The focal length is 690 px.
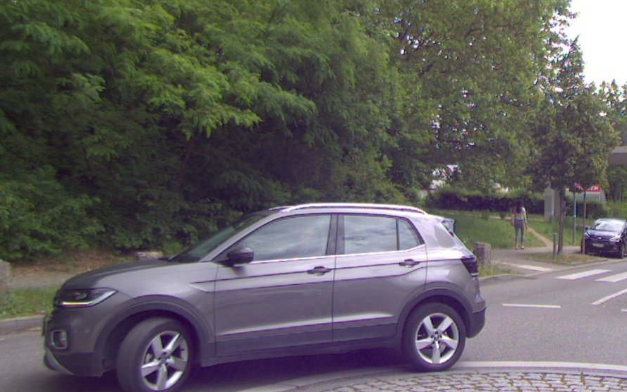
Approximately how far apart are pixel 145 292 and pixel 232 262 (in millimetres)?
724

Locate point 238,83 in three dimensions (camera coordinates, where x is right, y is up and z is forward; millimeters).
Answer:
(-1384, 2096, 14084)

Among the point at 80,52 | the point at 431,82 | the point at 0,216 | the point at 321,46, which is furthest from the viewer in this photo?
the point at 431,82

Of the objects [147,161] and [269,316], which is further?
[147,161]

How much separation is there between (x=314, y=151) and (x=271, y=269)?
13509 mm

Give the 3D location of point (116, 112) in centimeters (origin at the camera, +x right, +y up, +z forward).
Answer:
(-420, 176, 1652)

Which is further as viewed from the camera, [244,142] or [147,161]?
[244,142]

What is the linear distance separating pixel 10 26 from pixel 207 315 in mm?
8587

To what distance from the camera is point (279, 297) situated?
20.9 ft

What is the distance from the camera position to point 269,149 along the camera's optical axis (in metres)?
19.5

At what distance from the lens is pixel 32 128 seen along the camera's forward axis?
1569cm

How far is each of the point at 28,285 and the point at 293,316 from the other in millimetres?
5834

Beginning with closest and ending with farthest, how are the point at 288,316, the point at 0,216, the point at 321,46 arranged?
the point at 288,316 → the point at 0,216 → the point at 321,46

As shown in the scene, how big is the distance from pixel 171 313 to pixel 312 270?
123cm

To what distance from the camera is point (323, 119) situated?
18310 mm

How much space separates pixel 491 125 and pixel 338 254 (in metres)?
20.0

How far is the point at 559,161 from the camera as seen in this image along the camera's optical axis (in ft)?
70.3

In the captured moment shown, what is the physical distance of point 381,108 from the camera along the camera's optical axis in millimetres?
20418

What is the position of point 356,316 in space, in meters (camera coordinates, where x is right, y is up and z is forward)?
(0.41, -1.07, 6.49)

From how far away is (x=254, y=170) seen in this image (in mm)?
18223

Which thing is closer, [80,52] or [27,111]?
[80,52]

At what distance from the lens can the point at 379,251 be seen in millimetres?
6605

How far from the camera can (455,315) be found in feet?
22.9
